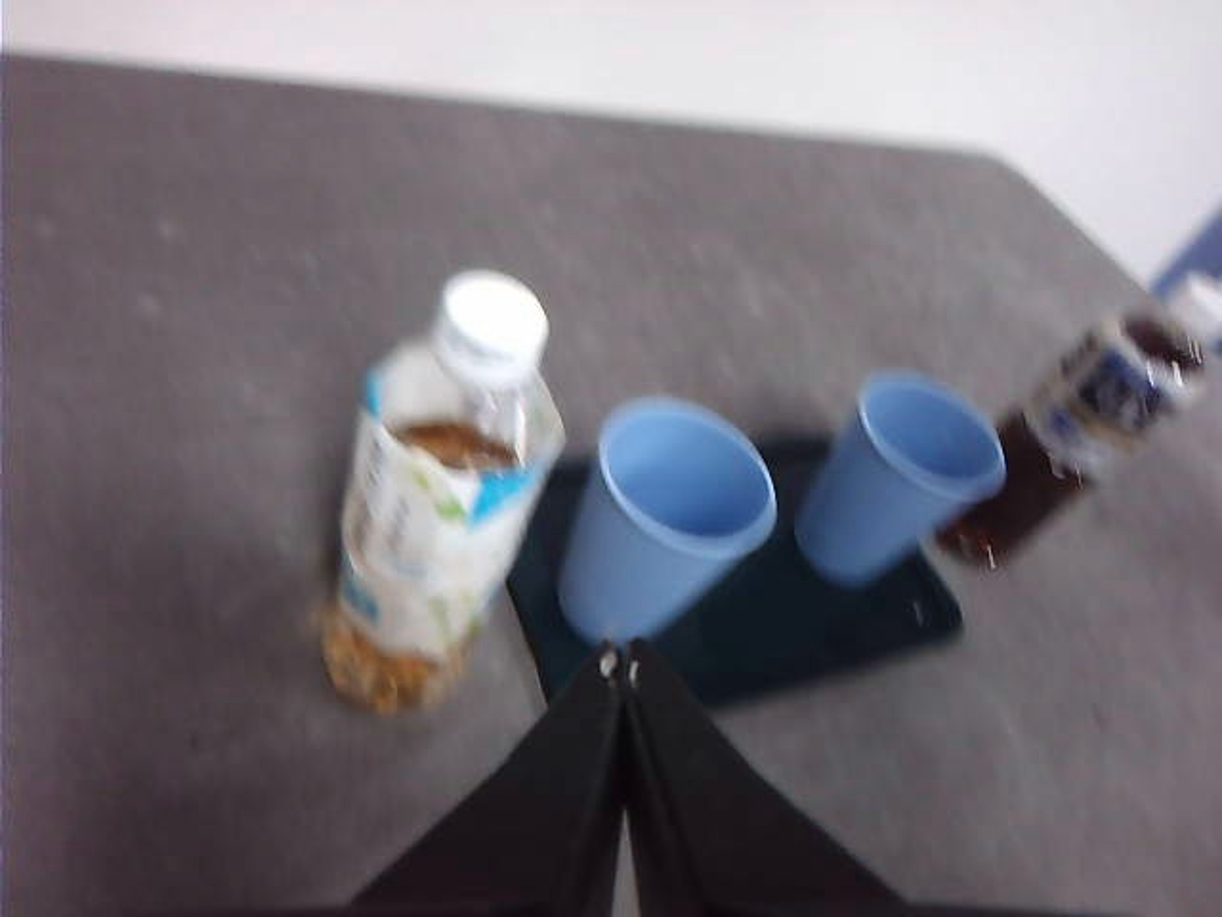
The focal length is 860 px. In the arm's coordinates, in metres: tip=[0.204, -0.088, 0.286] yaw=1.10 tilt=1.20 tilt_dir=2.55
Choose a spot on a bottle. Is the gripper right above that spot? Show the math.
Bottle: at (461, 434)
Where the gripper would land: below the picture
Offset right in the picture ≈ -0.030 m
Offset up in the picture ≈ 0.129 m
Picture right, in the arm's axes = (cos(yaw), sin(yaw)) = (cos(1.10), sin(1.10)) = (0.454, 0.891)
Picture up, in the arm's axes = (-sin(yaw), cos(yaw)) = (-0.891, 0.454)
Move = offset right × picture right + offset up × picture up = -0.030 × (0.454, 0.891) + 0.129 × (-0.891, 0.454) = (-0.129, 0.032) m
Target = tip + move = (0.204, -0.088) + (-0.129, 0.032) = (0.075, -0.056) m
Distance to move = √((-0.129)² + 0.032²) = 0.133 m
Lined up (within 0.02 m)? 0.133 ≥ 0.02, so no
